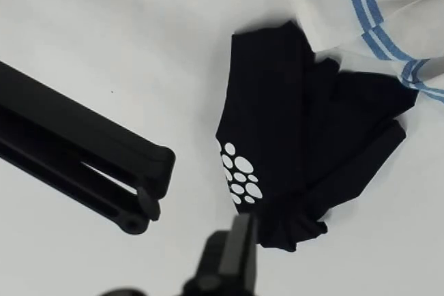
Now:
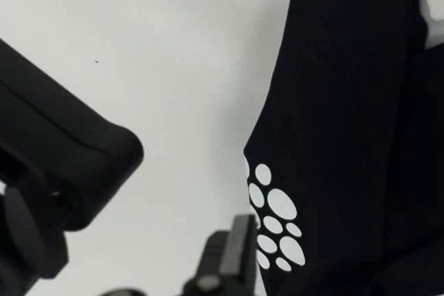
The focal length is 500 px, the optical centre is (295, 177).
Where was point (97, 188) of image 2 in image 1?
[164, 179]
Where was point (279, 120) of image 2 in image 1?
[234, 115]
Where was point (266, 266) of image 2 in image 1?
[239, 202]
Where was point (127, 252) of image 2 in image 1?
hidden
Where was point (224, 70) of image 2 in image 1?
[195, 88]
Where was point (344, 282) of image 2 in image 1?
[288, 205]
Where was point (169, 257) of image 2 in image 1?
[174, 208]
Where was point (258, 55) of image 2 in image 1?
[215, 77]
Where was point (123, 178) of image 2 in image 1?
[170, 171]
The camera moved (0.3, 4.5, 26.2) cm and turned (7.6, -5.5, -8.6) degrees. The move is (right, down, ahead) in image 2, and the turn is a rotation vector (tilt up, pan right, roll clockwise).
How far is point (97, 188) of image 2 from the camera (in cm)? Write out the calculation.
In image 1: (164, 179)
Lens distortion: small
Corrected for the turn = (164, 179) rotated by (-7.6, 5.5, 8.6) degrees = (210, 229)
Shift in x = 210 − 97 = 113 px
Pixels from centre = 210 − 295 = -85 px
Depth = (focal length × move right − pixels from centre × move ahead) / shift = (500 × 0.3 − (-85) × 26.2) / 113 = (150 − (-2227)) / 113 = 2377 / 113 = 21.0 cm
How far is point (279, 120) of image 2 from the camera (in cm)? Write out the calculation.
In image 1: (234, 115)
Lens distortion: small
Corrected for the turn = (234, 115) rotated by (-7.6, 5.5, 8.6) degrees = (287, 177)
Shift in y = 177 − 120 = 57 px
Pixels from centre = 177 − 177 = 0 px
Depth = (focal length × move down − pixels from centre × move ahead) / shift = (500 × 4.5 − 0 × 26.2) / 57 = (2250 − 0) / 57 = 2250 / 57 = 39.5 cm
